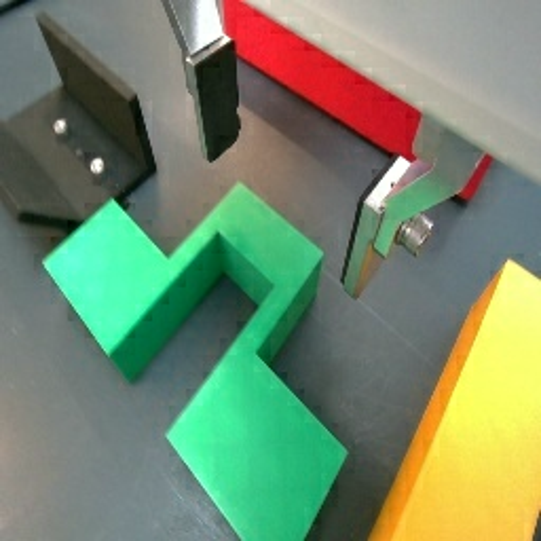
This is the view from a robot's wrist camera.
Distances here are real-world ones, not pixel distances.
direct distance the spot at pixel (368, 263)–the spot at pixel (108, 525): 14.3 centimeters
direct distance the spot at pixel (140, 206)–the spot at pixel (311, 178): 12.1 centimeters
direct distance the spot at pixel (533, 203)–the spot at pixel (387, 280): 12.0 centimeters
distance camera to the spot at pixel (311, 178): 23.7 centimeters
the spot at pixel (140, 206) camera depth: 22.8 centimeters
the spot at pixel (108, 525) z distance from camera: 14.8 centimeters
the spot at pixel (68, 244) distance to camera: 17.7 centimeters
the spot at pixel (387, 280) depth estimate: 20.1 centimeters
